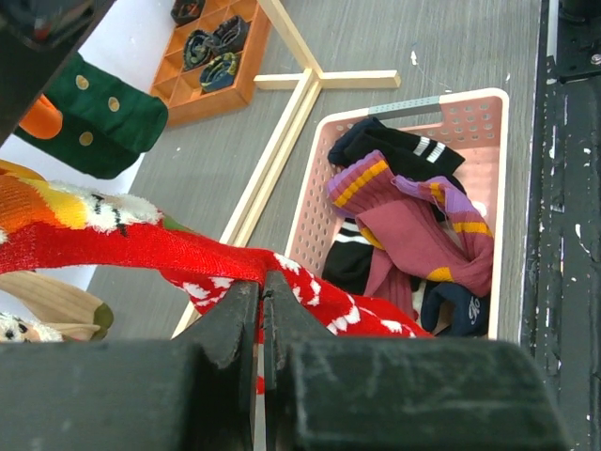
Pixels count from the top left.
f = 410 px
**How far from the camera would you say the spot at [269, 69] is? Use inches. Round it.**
30

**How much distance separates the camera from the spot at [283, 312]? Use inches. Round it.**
4

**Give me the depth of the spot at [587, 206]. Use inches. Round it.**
16

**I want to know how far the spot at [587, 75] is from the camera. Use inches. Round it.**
18

